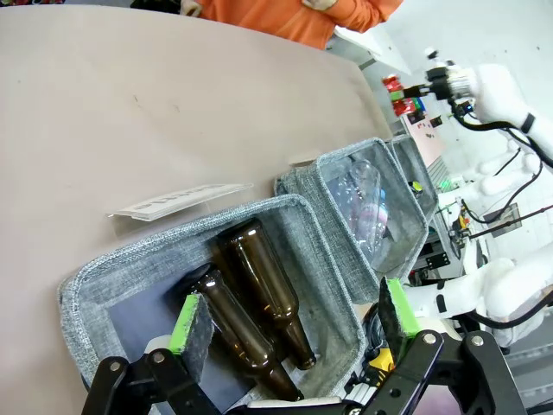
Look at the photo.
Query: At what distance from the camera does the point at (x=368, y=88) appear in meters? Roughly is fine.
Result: Looks like 0.98 m.
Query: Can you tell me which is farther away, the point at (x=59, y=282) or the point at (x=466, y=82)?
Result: My answer is the point at (x=466, y=82).
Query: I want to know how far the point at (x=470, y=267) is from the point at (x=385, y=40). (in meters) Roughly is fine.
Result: Approximately 1.67 m.
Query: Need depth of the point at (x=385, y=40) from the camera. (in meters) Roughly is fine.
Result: The camera is 1.89 m from the point at (x=385, y=40).
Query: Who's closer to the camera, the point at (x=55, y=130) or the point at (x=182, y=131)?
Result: The point at (x=55, y=130) is nearer the lens.
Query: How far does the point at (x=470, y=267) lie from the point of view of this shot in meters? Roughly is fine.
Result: I'd say 1.82 m.
